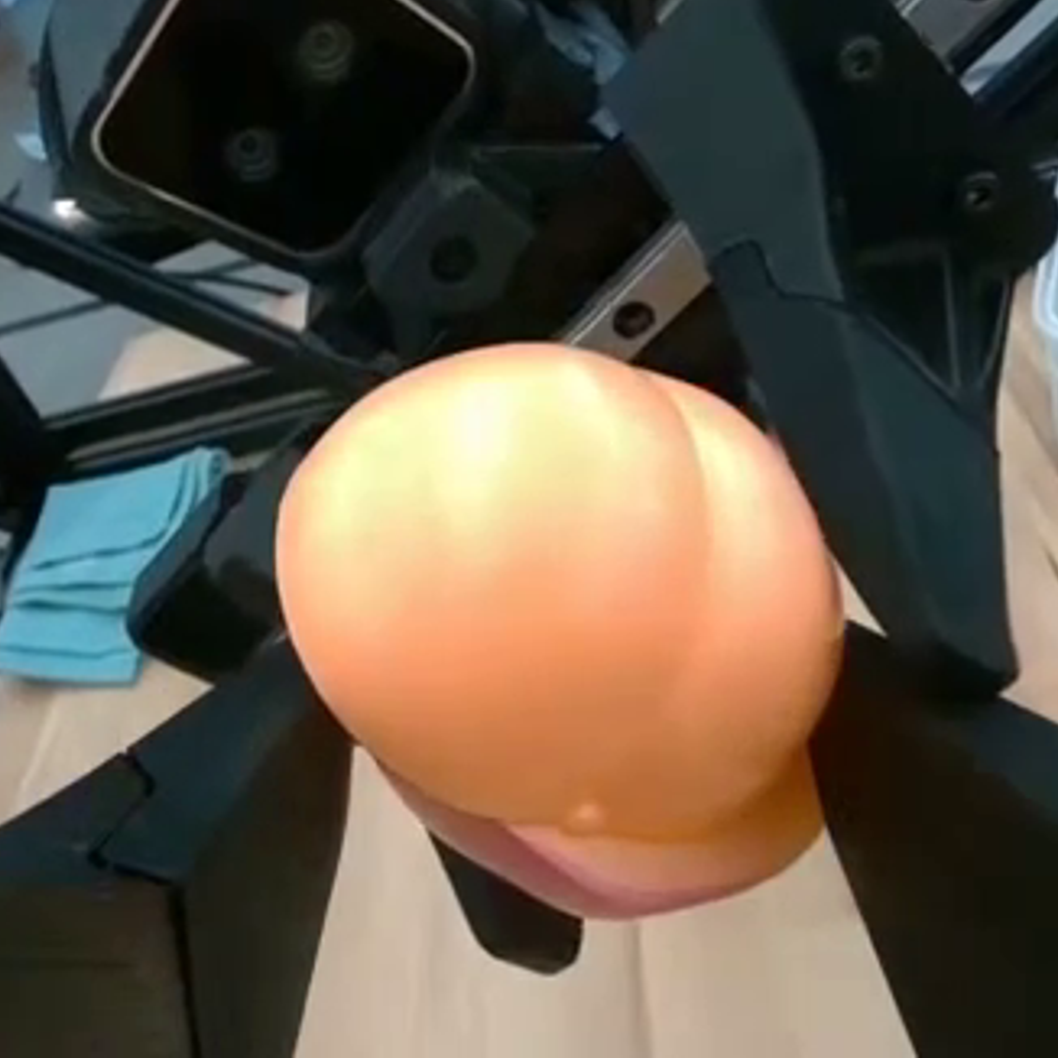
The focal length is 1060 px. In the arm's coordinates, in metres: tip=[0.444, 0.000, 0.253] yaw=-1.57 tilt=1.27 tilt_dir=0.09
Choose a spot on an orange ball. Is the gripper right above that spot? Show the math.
Orange ball: pixel (559, 576)
Going straight down, the gripper lands at: (600, 663)
Gap right in the image ≈ 0.001 m
Gap up in the image ≈ -0.016 m, after correcting for the viewing angle (in raw pixels, the point is above the landing spot)
Image right, in the arm's axes = (cos(yaw), sin(yaw)) = (cos(-1.57), sin(-1.57)) = (0.001, -1.000)
Image up, in the arm's axes = (-sin(yaw), cos(yaw)) = (1.000, 0.001)
Move = gap right * image right + gap up * image up = 0.001 * (0.001, -1.000) + (-0.016) * (1.000, 0.001) = (-0.016, -0.001) m
Goal = tip + move = (0.444, 0.000) + (-0.016, -0.001) = (0.428, -0.001) m
Distance to move = sqrt((-0.016)^2 + (-0.001)^2) = 0.016 m
Lined up (within 0.02 m)? 0.016 < 0.02, so yes
